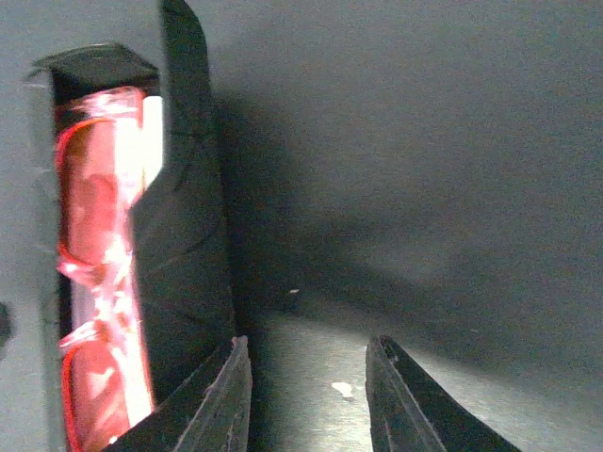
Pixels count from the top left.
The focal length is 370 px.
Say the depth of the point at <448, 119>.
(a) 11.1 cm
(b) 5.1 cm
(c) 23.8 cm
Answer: (a)
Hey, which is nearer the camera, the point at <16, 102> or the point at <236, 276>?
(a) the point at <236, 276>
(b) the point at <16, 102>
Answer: (a)
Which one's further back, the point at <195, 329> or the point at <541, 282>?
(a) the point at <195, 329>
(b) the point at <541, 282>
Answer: (b)
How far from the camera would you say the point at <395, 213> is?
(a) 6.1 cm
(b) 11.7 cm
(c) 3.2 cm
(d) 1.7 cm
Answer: (b)
